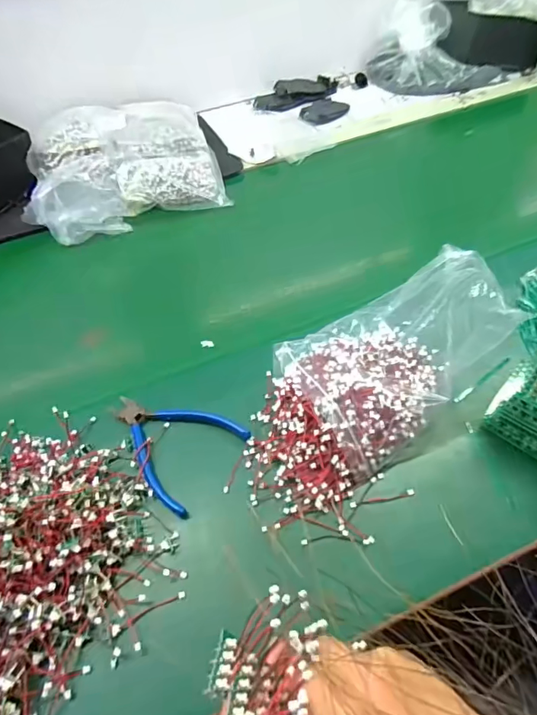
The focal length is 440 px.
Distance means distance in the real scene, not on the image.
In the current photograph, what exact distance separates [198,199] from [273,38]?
1.687 feet

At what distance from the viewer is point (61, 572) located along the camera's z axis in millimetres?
352

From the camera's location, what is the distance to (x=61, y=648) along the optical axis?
13.22 inches

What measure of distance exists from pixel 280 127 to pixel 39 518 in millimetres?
796

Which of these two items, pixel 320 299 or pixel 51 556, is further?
pixel 320 299

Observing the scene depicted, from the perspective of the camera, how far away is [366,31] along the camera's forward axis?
972 mm

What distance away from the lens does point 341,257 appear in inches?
41.37

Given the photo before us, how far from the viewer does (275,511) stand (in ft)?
1.291

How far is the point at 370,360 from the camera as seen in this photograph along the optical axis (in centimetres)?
43.8

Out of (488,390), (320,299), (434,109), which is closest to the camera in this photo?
(488,390)

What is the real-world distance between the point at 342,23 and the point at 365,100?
0.629ft

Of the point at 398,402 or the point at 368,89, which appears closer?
the point at 398,402

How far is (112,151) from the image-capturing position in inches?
29.13

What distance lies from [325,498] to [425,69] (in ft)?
3.124

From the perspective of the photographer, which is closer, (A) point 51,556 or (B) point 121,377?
(A) point 51,556

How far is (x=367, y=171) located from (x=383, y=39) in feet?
1.019

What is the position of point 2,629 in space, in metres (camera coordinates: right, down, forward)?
(-0.195, 0.200, 0.324)

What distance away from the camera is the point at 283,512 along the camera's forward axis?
0.392m

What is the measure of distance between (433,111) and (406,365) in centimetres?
71.2

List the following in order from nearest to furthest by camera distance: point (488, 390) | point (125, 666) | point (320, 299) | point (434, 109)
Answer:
point (125, 666)
point (488, 390)
point (434, 109)
point (320, 299)

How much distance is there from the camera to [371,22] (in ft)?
3.163

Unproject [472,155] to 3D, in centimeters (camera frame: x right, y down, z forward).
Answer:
(42.5, -42.2, 91.8)

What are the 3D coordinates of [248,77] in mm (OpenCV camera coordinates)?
(-46, -629, 990)
